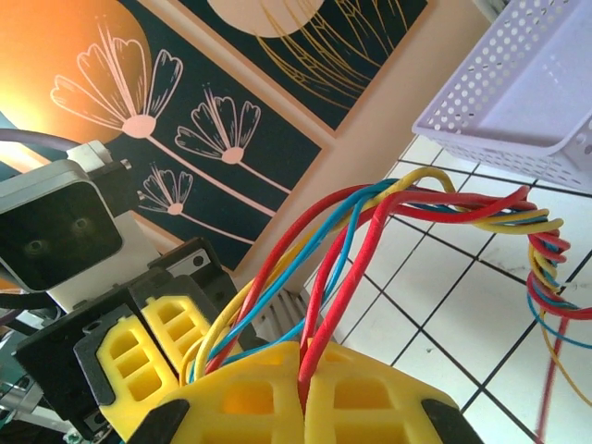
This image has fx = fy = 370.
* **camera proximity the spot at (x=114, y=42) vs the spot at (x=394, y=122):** The spot at (x=114, y=42).
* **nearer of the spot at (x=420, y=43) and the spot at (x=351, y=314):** The spot at (x=351, y=314).
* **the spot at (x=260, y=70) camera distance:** 66.9 cm.
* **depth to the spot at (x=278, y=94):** 68.7 cm.
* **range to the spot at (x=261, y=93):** 67.9 cm.
